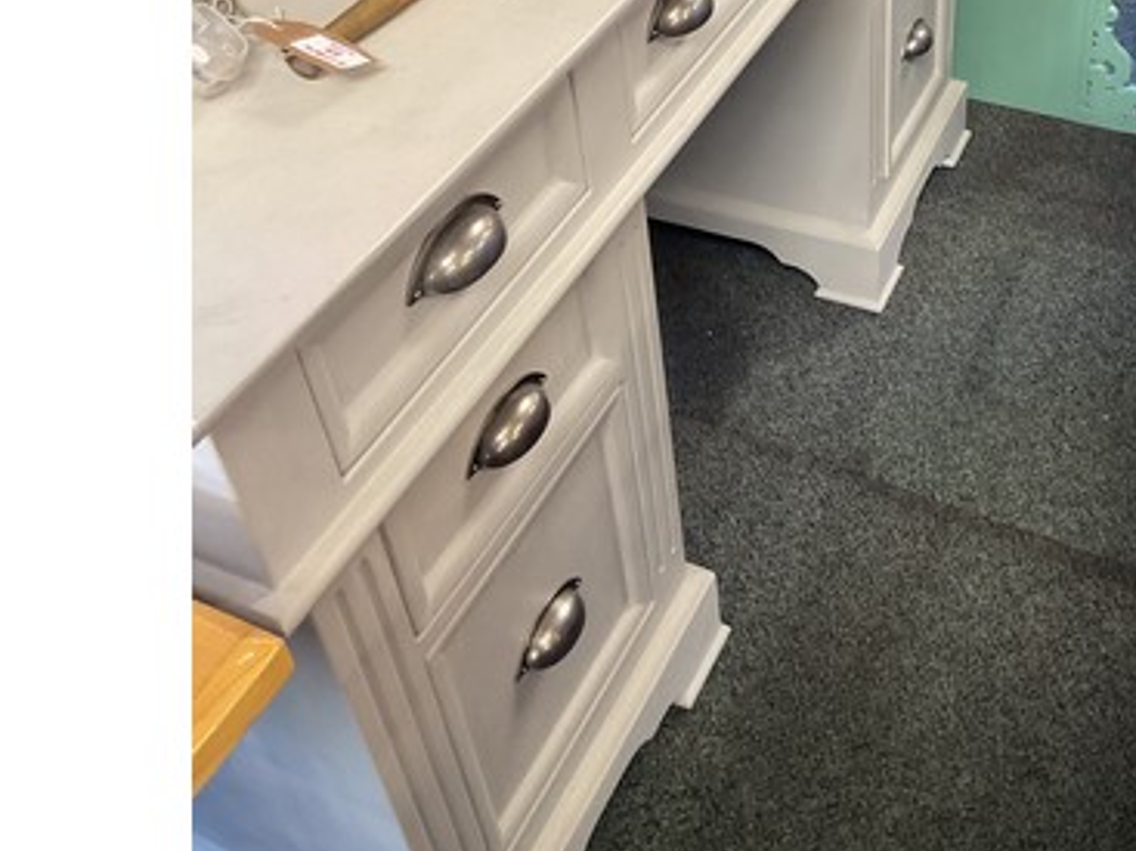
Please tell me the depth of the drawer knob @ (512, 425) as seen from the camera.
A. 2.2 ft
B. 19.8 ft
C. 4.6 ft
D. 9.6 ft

C

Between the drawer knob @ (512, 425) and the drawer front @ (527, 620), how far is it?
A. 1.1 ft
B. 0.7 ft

B

